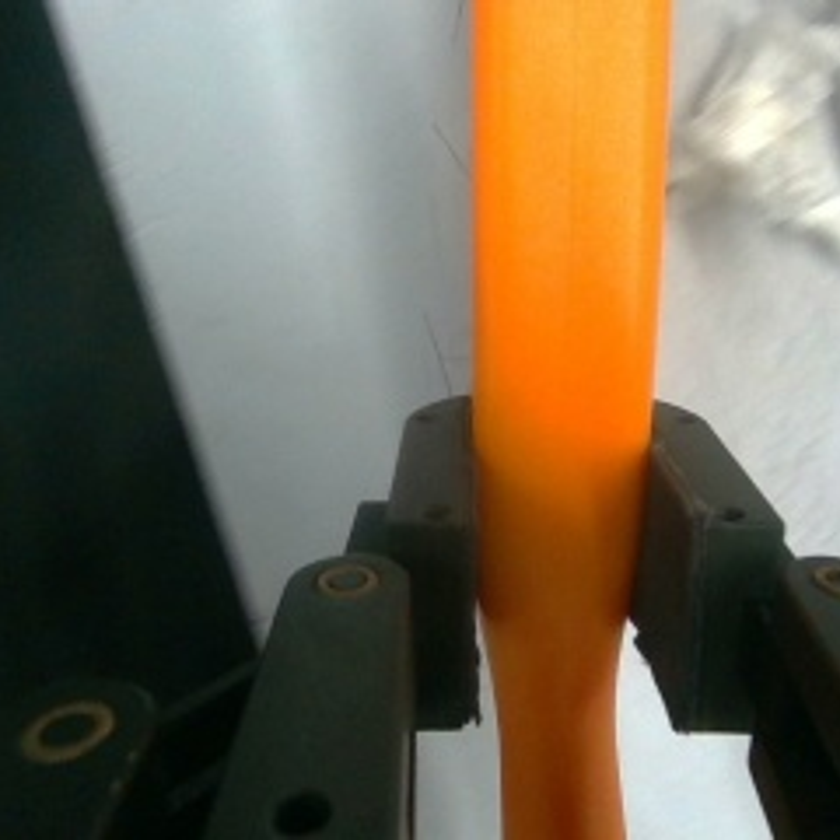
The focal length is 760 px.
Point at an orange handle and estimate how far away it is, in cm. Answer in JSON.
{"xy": [572, 54], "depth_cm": 8.0}
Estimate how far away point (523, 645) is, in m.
0.095
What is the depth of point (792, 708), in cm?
7.0
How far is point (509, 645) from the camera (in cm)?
9.6
